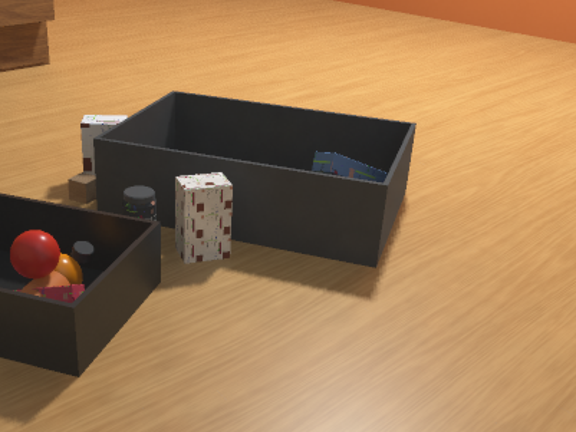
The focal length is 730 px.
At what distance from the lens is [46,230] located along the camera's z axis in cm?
131.7

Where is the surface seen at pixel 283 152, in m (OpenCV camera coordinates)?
(-0.013, -0.154, 1.801)

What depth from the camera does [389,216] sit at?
148.9cm

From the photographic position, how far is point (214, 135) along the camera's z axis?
6.015 ft

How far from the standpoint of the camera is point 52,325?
1015 millimetres

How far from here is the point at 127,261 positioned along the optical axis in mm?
1145

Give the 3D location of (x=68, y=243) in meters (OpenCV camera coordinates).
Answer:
(-0.404, 0.049, 1.316)

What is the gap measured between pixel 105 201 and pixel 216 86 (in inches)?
42.65

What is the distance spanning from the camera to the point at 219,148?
1844 mm

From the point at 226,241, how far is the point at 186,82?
1.291 meters

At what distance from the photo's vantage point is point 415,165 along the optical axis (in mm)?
1934

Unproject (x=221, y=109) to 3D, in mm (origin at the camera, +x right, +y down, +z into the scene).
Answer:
(-164, -261, 1801)

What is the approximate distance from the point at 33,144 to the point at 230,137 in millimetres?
538

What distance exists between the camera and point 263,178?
140.5cm

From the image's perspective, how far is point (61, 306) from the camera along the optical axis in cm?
99.7
